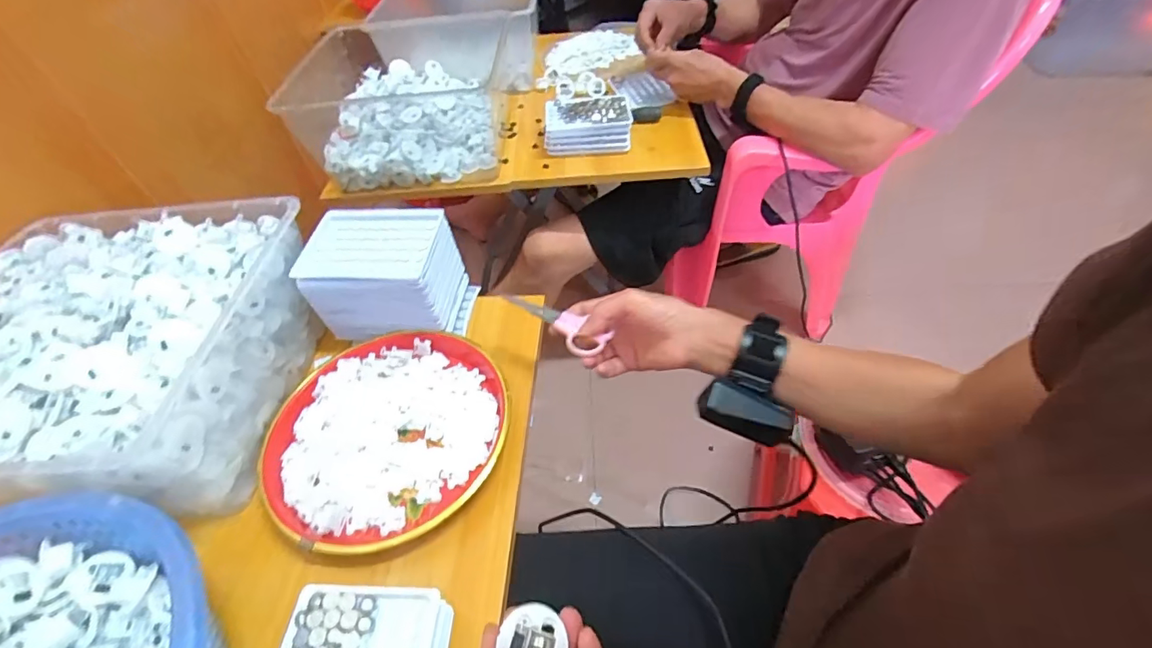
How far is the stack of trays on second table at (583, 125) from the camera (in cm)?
78.7
